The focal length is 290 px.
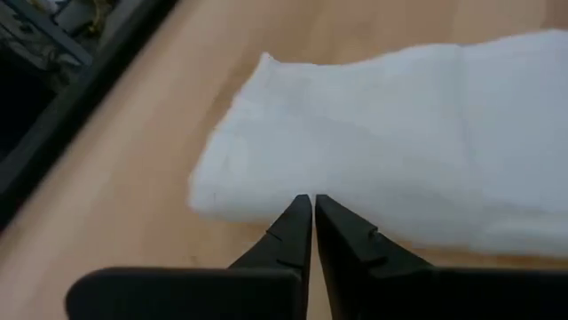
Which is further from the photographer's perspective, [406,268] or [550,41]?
[550,41]

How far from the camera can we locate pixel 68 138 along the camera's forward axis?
0.25 metres

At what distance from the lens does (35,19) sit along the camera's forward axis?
1461mm

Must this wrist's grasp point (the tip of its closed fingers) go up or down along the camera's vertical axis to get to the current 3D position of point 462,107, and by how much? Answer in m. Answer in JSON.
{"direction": "up", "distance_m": 0.047}

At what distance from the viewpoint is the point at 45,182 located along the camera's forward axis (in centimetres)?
22.9

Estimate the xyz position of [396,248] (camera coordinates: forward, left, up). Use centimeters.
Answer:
(6.5, -2.5, -1.9)

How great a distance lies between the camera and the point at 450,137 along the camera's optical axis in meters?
0.13

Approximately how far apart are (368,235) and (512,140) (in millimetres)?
103

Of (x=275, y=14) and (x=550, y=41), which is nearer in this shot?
(x=550, y=41)

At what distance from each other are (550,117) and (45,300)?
0.968ft

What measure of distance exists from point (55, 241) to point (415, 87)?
0.25 meters

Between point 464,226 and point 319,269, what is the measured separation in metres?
0.07

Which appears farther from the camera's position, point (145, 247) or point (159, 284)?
point (145, 247)

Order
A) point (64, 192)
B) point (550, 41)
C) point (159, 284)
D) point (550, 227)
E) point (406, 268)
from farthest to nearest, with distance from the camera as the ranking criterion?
1. point (64, 192)
2. point (550, 41)
3. point (550, 227)
4. point (406, 268)
5. point (159, 284)

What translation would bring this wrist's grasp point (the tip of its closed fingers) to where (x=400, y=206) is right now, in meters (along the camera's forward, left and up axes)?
(0.017, -0.041, 0.000)

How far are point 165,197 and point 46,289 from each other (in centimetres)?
9.4

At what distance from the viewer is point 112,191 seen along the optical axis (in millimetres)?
204

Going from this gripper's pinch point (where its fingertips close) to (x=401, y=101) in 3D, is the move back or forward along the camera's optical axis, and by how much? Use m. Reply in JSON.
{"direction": "forward", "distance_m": 0.040}

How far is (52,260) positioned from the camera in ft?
0.63

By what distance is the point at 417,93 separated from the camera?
5.86 inches

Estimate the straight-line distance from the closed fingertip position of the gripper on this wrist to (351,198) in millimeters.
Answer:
31

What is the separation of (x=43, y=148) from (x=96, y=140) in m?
0.05

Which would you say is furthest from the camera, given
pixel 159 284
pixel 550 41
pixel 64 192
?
pixel 64 192

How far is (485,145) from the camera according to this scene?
0.13 metres

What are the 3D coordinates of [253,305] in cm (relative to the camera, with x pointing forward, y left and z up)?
(3.6, 0.4, -1.8)

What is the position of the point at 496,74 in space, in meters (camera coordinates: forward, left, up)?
(0.143, -0.106, 0.045)

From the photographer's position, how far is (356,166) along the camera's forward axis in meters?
0.14
